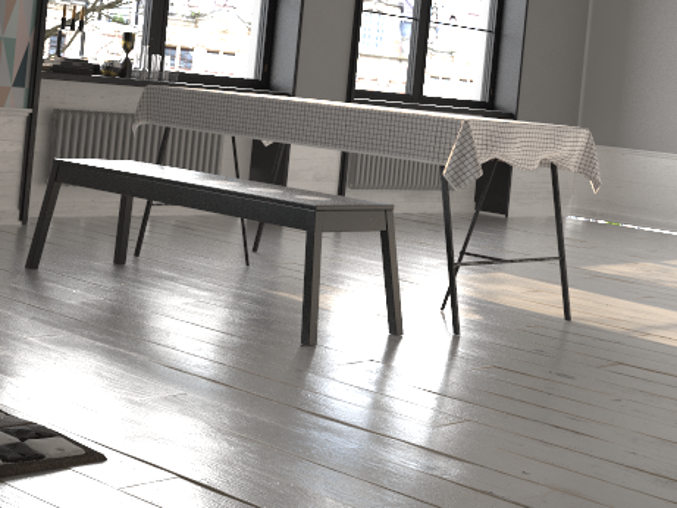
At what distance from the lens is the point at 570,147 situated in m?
5.12

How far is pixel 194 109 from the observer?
18.7 feet

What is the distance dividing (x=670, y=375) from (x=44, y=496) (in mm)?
2355

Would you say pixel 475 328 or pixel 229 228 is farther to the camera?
pixel 229 228

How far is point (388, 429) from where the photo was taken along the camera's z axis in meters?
3.37

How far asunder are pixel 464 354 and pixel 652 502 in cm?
154

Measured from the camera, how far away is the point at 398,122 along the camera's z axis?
486 centimetres

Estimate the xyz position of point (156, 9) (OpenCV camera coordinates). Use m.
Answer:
(-1.05, -1.41, 7.53)

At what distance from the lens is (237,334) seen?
4460 millimetres

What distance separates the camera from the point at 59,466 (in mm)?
2875

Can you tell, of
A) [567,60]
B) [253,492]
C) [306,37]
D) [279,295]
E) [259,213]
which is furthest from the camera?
[567,60]

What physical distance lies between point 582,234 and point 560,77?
167cm

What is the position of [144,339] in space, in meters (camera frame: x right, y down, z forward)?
(-0.61, 0.26, 4.26)

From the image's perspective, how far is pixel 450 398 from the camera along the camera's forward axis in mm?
3767

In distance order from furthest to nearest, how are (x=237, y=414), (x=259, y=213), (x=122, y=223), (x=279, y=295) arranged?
(x=122, y=223), (x=279, y=295), (x=259, y=213), (x=237, y=414)

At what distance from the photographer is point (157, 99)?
5.86 m

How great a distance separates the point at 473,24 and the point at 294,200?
54.0m

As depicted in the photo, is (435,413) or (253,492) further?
(435,413)

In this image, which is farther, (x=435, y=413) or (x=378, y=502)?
(x=435, y=413)

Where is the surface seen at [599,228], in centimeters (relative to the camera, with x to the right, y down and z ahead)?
(194, -18, 955)

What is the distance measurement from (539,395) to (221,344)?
1.05 m

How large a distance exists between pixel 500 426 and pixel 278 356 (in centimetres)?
93

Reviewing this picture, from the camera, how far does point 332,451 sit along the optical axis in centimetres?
314
